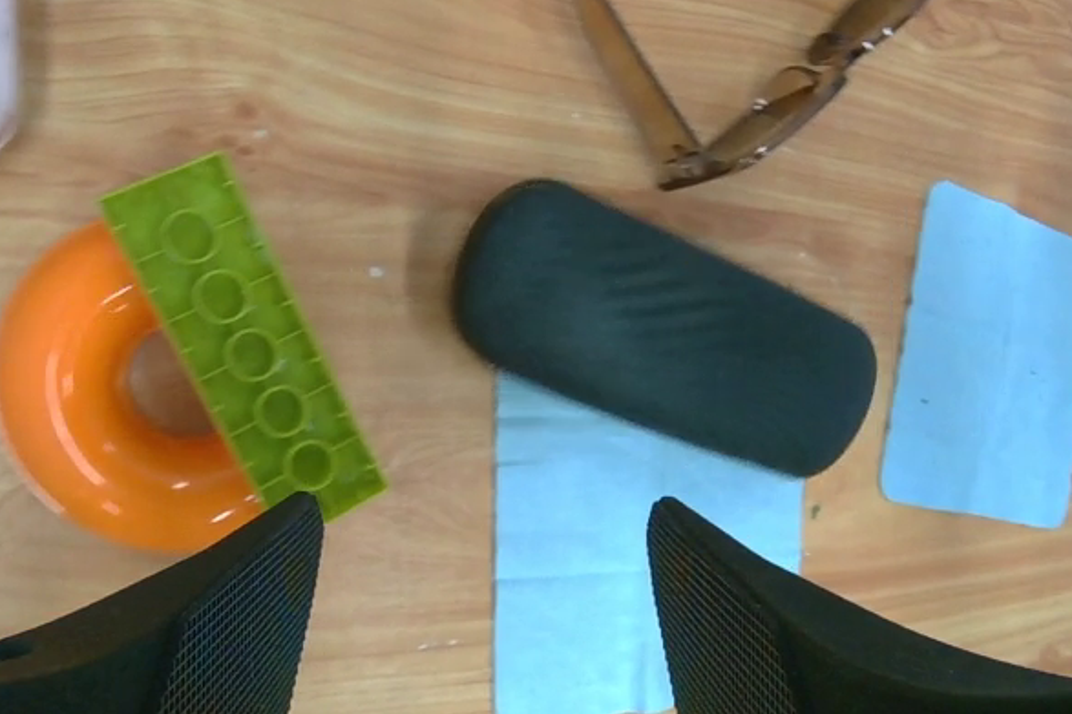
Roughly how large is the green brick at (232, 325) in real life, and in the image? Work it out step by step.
True span ≈ 9.4 cm
Endpoints: (159, 176), (329, 520)
Span in pixels = √((329 − 159)² + (520 − 176)²) = 384 px
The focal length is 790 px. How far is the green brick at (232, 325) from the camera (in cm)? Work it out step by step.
Depth = focal length × true span / span in pixels = 790 × 9.4 / 384 = 19.3 cm
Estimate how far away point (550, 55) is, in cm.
26.0
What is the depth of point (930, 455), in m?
0.345
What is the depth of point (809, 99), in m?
0.252
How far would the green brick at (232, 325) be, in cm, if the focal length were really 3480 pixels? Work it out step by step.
Depth = focal length × true span / span in pixels = 3480 × 9.4 / 384 = 85.2 cm
